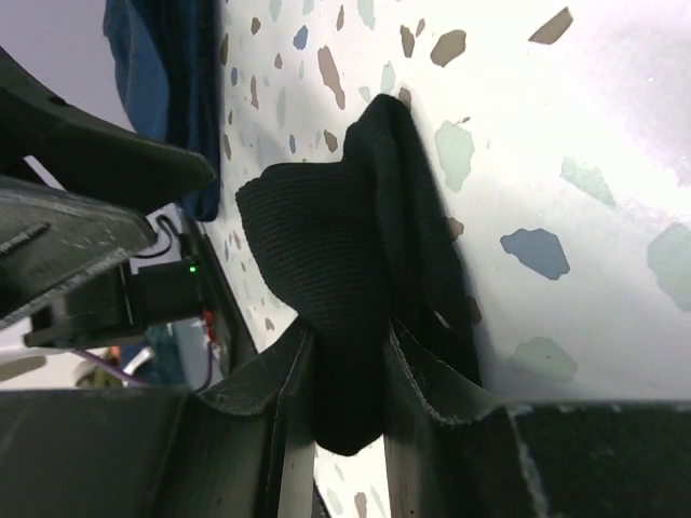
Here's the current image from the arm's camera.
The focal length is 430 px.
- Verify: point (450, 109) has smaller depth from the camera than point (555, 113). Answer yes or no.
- No.
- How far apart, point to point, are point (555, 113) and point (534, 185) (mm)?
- 16 mm.
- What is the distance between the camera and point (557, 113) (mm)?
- 93 mm.
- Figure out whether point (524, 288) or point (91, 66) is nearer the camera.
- Point (524, 288).
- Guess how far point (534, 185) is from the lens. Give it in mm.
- 101 mm.
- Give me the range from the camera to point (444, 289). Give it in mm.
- 124 mm.
